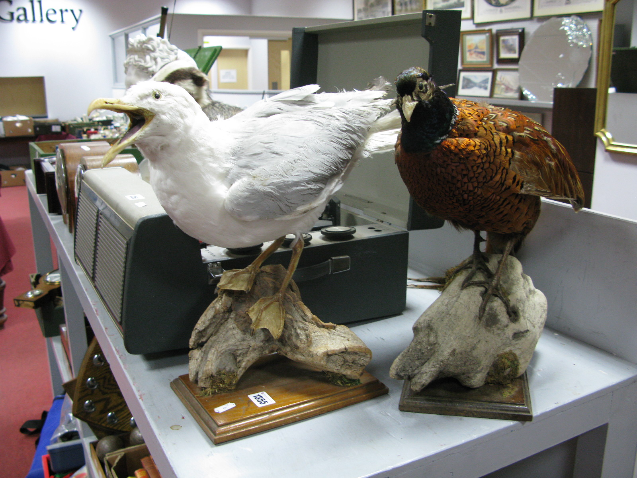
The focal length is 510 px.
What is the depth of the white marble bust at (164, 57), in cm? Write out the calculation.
Opposite edges: (123, 65), (197, 66)
True size ≈ 24.0 cm
Apparent size = √((197 − 123)² + (66 − 65)²) = 74 px
Depth = focal length × true size / apparent size = 510 × 24.0 / 74 = 165.4 cm
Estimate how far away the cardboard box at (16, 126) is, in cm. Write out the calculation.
Opposite edges: (3, 127), (33, 127)
True size ≈ 33.9 cm
Apparent size = 33 − 3 = 30 px
Depth = focal length × true size / apparent size = 510 × 33.9 / 30 = 576.3 cm
